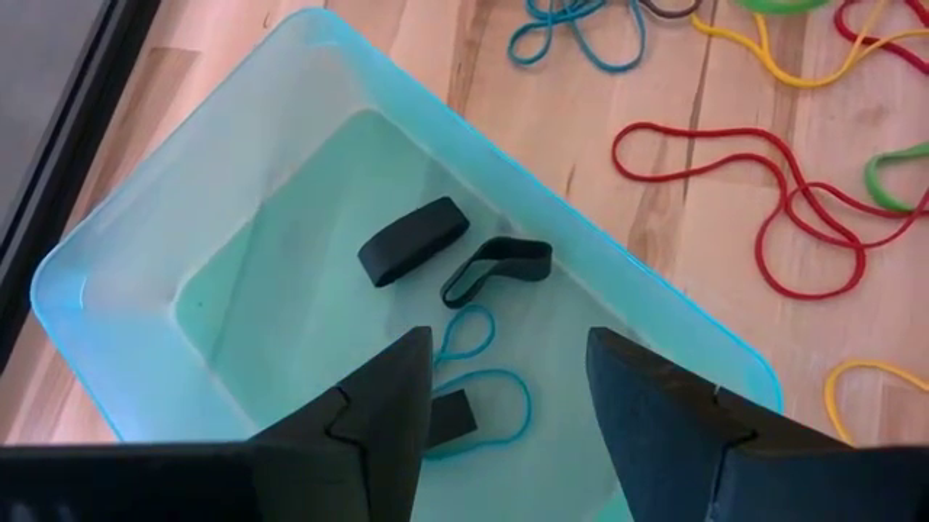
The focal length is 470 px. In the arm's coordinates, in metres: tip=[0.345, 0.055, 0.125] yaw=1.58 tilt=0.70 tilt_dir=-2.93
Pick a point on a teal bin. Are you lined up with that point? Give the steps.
Teal bin: at (131, 218)
Going straight down, the gripper lands at: (535, 386)
Gap right in the image ≈ -0.184 m
Gap up in the image ≈ 0.077 m
Image right, in the arm's axes = (cos(yaw), sin(yaw)) = (cos(1.58), sin(1.58)) = (-0.009, 1.000)
Image up, in the arm's axes = (-sin(yaw), cos(yaw)) = (-1.000, -0.009)
Move = gap right · image right + gap up · image up = -0.184 · (-0.009, 1.000) + 0.077 · (-1.000, -0.009) = (-0.075, -0.185) m
New position = tip + move = (0.345, 0.055) + (-0.075, -0.185) = (0.270, -0.130) m
Length of the move = √((-0.075)² + (-0.185)²) = 0.200 m
Lined up (within 0.02 m)? 0.200 ≥ 0.02, so no
